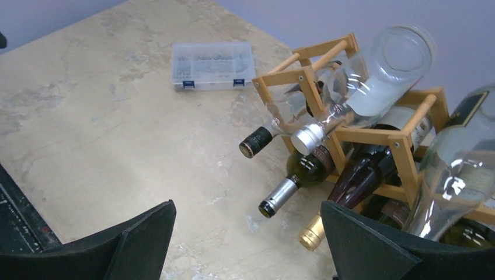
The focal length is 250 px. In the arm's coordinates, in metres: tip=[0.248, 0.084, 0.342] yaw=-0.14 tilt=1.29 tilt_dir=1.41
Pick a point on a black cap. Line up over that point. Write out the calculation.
Black cap: at (257, 141)
Going straight down, the gripper lands at: (235, 268)
Offset right in the image ≈ 0.025 m
Offset up in the image ≈ 0.154 m
Image right, in the arm's axes = (cos(yaw), sin(yaw)) = (cos(-0.14), sin(-0.14)) = (0.990, -0.140)
Image up, in the arm's axes = (-sin(yaw), cos(yaw)) = (0.140, 0.990)
Move = offset right · image right + offset up · image up = 0.025 · (0.990, -0.140) + 0.154 · (0.140, 0.990) = (0.046, 0.149) m
Target = tip + move = (0.248, 0.084) + (0.046, 0.149) = (0.294, 0.233) m
Length of the move = √(0.046² + 0.149²) = 0.156 m
Lined up before moving (within 0.02 m)? 0.156 ≥ 0.02, so no
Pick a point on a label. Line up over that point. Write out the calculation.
Label: at (470, 104)
Going straight down, the gripper lands at: (235, 268)
Offset right in the image ≈ 0.299 m
Offset up in the image ≈ 0.167 m
Image right, in the arm's axes = (cos(yaw), sin(yaw)) = (cos(-0.14), sin(-0.14)) = (0.990, -0.140)
Image up, in the arm's axes = (-sin(yaw), cos(yaw)) = (0.140, 0.990)
Move = offset right · image right + offset up · image up = 0.299 · (0.990, -0.140) + 0.167 · (0.140, 0.990) = (0.319, 0.123) m
Target = tip + move = (0.248, 0.084) + (0.319, 0.123) = (0.567, 0.207) m
Length of the move = √(0.319² + 0.123²) = 0.342 m
Lined up before moving (within 0.02 m)? 0.342 ≥ 0.02, so no
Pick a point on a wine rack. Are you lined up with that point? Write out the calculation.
Wine rack: at (426, 100)
Going straight down, the gripper lands at: (235, 268)
Offset right in the image ≈ 0.255 m
Offset up in the image ≈ 0.184 m
Image right, in the arm's axes = (cos(yaw), sin(yaw)) = (cos(-0.14), sin(-0.14)) = (0.990, -0.140)
Image up, in the arm's axes = (-sin(yaw), cos(yaw)) = (0.140, 0.990)
Move = offset right · image right + offset up · image up = 0.255 · (0.990, -0.140) + 0.184 · (0.140, 0.990) = (0.278, 0.146) m
Target = tip + move = (0.248, 0.084) + (0.278, 0.146) = (0.526, 0.230) m
Length of the move = √(0.278² + 0.146²) = 0.314 m
Lined up (within 0.02 m)? 0.314 ≥ 0.02, so no
